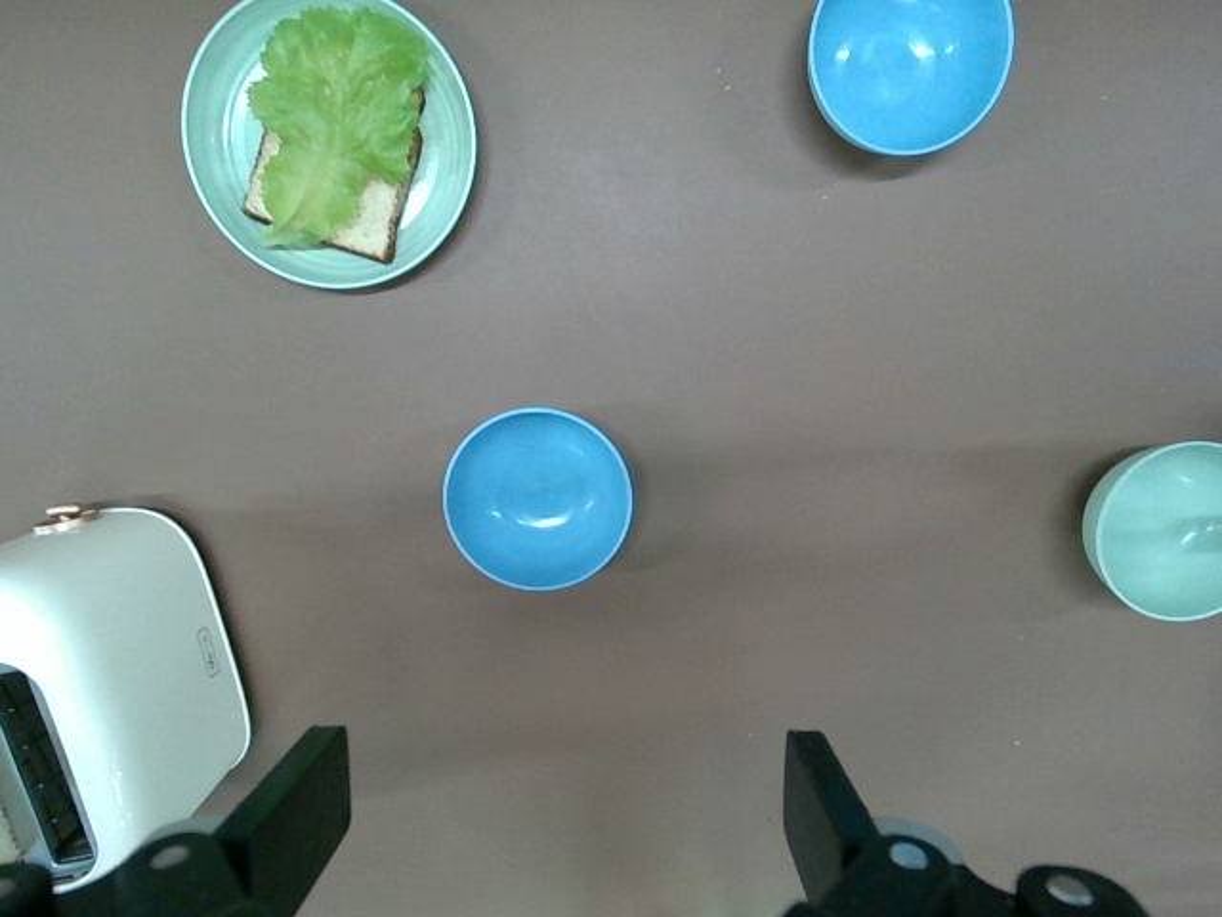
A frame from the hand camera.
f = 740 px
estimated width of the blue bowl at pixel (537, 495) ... 13.6 cm
